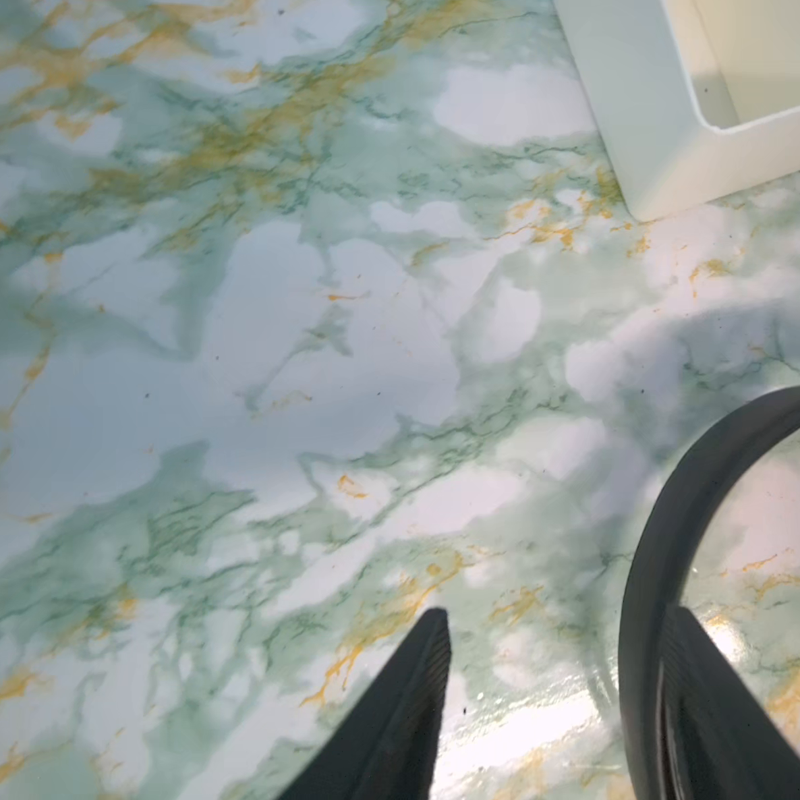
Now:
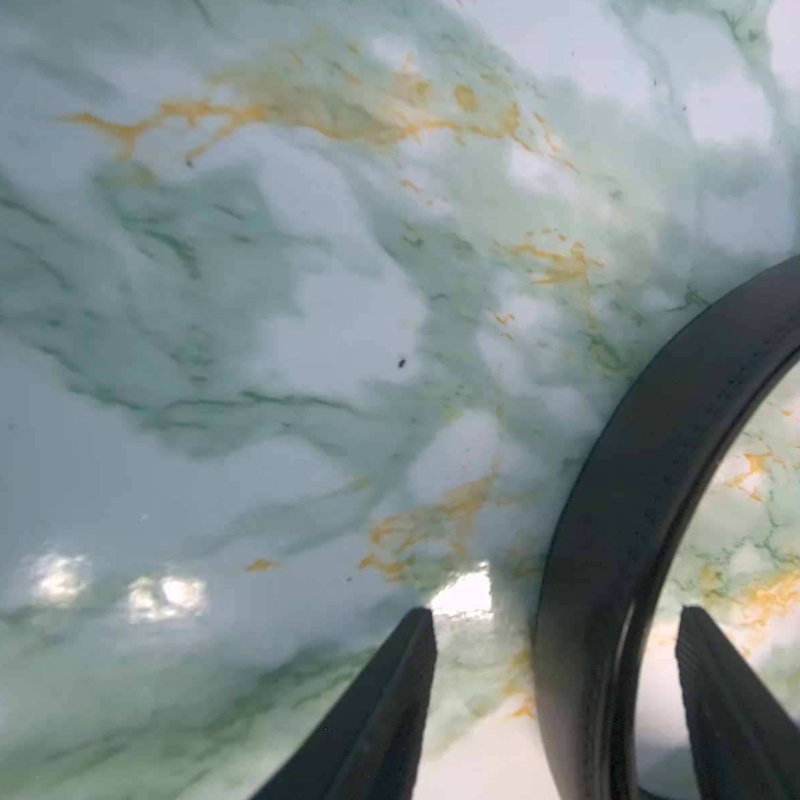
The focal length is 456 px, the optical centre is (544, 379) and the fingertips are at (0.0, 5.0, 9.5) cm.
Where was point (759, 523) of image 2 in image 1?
[745, 656]
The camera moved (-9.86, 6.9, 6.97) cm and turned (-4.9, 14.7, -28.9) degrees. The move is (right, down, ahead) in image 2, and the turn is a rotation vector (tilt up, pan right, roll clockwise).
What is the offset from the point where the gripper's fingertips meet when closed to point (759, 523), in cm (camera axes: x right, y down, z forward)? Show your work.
Same point in image 1: (745, 656)
Lens distortion: small
With the camera's turn undone = (745, 656) rotated by (4.9, -14.7, 28.9) degrees = (483, 626)
Shift in x = 483 - 759 = -276 px
Pixels from centre = 483 - 544 = -61 px
Depth = (focal length · move right - pixels from centre · move ahead) / shift = (456 · (-9.86) - (-61) · 6.97) / (-276) = (-4496.16 - (-425.17)) / (-276) = -4070.99 / (-276) = 14.7 cm
Right of the camera ≈ 7.0 cm
Down from the camera ≈ 4.4 cm
Offset = (right, down, depth) - fingertips = (7.0, 4.4, 14.7) - (0.0, 5.0, 9.5) = (7.0, -0.6, 5.2) cm
Would the fingertips close on that exact spot? no
